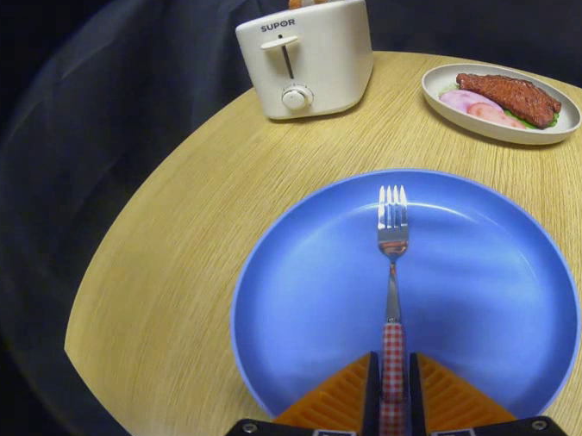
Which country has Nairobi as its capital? Nairobi is the capital of Kenya.
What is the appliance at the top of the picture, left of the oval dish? A white toaster.
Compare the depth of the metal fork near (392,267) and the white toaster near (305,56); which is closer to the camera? The metal fork.
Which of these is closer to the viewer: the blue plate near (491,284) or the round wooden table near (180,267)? The blue plate is nearer.
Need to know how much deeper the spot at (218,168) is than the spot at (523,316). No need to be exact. 208 millimeters.
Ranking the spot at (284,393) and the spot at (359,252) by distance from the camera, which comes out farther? The spot at (359,252) is the more distant one.
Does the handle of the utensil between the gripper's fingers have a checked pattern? Yes, red and white checks.
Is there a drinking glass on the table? No, there is no drinking glass on the table.
